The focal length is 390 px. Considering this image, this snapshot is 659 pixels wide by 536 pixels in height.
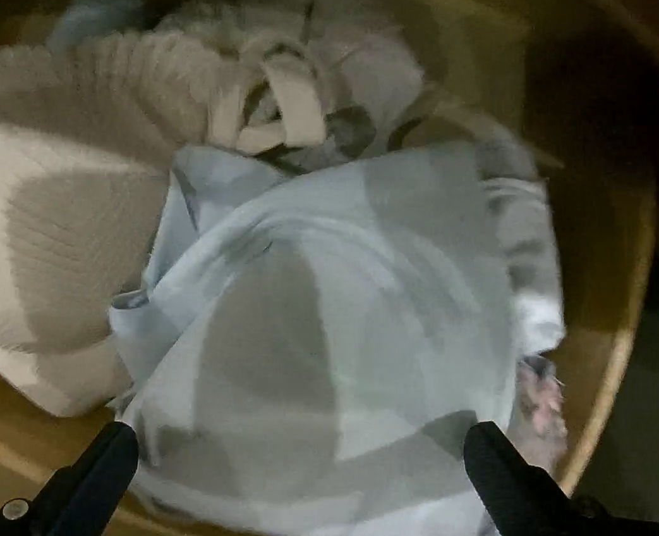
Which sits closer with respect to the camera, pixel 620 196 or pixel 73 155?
pixel 73 155

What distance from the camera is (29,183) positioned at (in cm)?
9.2

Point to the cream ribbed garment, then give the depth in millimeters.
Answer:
(7, 236), 92 millimeters

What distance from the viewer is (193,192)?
5.24 inches

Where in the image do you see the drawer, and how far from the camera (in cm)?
(613,376), 12.3 cm

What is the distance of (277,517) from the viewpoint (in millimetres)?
104

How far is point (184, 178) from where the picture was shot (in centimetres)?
13.3

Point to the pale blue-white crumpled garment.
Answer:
(335,287)

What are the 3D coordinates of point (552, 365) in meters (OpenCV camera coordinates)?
(0.097, 0.039, 0.144)

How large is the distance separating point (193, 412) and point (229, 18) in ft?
0.497

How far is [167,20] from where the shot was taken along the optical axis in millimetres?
140

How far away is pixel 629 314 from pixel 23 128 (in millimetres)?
228

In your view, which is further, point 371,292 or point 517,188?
point 517,188

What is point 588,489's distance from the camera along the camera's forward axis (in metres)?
0.211

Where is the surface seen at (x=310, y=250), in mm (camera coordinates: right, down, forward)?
(-5, -5, 113)

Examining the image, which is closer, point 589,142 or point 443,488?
point 443,488

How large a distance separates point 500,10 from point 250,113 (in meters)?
0.161

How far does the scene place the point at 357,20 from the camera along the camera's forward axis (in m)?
0.141

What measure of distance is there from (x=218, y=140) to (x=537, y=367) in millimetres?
152

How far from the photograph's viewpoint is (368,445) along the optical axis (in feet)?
0.358
